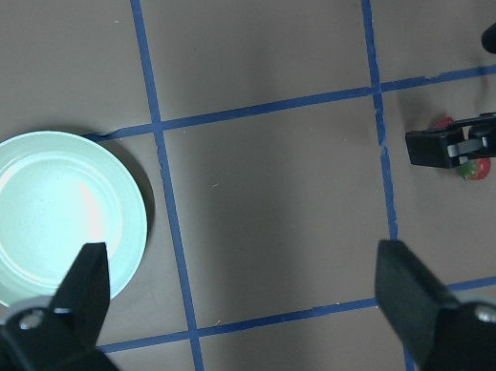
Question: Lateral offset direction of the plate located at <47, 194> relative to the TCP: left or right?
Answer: Left, judging by the image.

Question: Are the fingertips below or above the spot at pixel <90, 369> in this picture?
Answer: The fingertips appear above the spot at pixel <90, 369> in the picture.

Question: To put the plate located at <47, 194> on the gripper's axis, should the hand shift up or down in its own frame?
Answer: Move the gripper down.

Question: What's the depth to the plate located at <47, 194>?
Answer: It's 46.1 cm away.

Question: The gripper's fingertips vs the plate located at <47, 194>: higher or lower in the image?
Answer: The gripper's fingertips are lower in the image.

